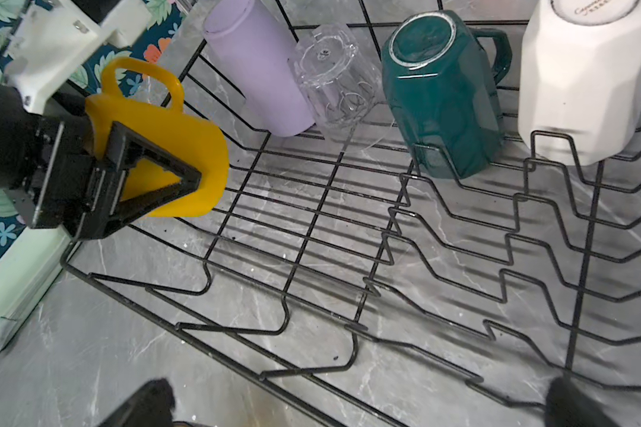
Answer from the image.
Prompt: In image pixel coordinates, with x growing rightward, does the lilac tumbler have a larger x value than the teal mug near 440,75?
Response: no

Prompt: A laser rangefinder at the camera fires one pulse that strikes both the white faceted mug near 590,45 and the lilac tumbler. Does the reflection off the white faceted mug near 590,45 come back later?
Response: no

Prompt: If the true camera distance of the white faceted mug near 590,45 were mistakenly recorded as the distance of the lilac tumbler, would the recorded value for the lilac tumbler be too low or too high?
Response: too low

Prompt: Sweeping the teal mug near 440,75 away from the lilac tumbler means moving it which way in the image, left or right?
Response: right

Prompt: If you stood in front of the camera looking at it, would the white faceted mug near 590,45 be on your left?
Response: yes

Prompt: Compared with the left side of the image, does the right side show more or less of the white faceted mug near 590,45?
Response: more

